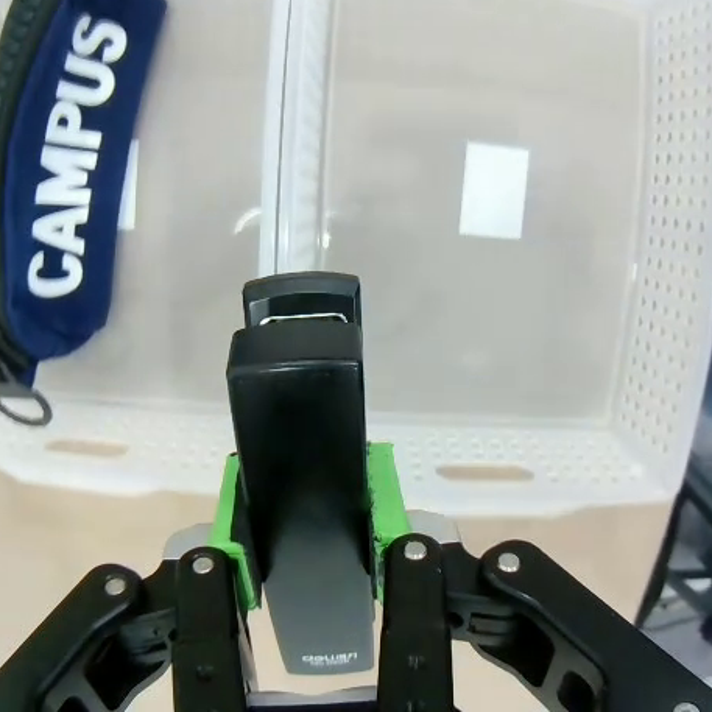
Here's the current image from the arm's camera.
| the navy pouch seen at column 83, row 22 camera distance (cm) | 22.8 |
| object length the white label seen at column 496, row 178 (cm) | 5.2 |
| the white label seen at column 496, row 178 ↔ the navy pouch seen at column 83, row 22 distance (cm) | 23.6 |
